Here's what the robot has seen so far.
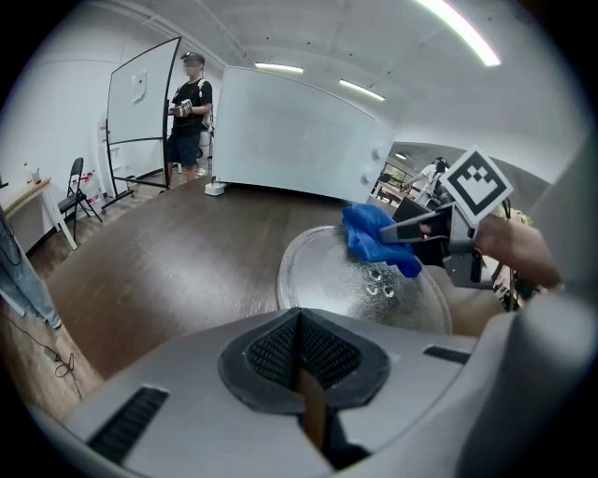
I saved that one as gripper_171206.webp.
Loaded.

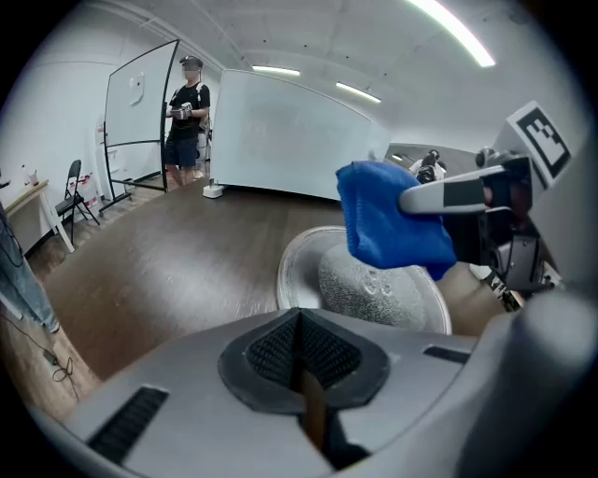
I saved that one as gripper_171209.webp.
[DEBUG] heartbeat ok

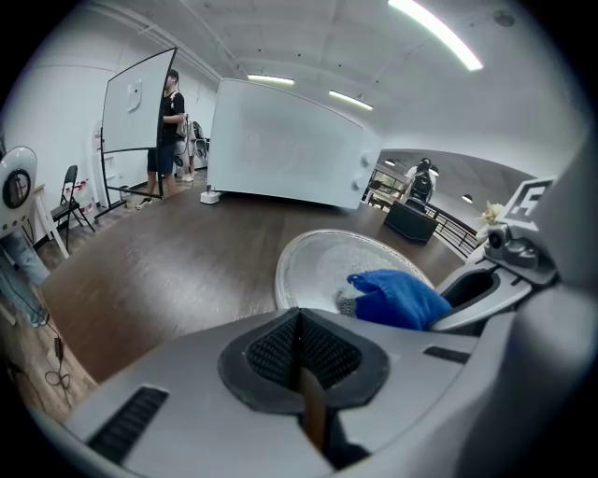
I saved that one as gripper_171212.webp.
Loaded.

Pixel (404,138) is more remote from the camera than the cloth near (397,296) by 292.2cm.
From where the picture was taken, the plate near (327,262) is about 19.0cm away.
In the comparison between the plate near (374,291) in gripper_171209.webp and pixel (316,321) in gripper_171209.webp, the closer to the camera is pixel (316,321) in gripper_171209.webp.
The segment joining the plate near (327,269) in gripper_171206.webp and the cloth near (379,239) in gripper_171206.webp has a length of 11.6cm.
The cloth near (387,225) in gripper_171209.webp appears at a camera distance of 12.2cm.
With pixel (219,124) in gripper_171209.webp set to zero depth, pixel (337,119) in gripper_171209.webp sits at 5.3cm.
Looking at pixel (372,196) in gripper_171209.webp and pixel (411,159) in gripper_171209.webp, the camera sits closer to pixel (372,196) in gripper_171209.webp.
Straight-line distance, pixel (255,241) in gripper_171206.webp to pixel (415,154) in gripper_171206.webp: 571.9cm.
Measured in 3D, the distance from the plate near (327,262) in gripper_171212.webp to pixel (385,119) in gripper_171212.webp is 602.7cm.
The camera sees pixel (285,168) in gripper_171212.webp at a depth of 31.4cm.
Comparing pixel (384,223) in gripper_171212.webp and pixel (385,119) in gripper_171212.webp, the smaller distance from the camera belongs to pixel (384,223) in gripper_171212.webp.
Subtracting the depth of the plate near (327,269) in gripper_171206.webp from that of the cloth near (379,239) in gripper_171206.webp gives 4.7cm.
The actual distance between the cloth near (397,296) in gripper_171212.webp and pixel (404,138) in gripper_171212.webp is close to 516.9cm.
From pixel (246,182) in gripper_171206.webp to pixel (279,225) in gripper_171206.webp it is 15.4cm.
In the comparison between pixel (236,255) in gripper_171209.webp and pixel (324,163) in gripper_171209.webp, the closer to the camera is pixel (236,255) in gripper_171209.webp.
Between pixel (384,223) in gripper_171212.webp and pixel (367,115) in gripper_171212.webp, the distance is 533.7cm.
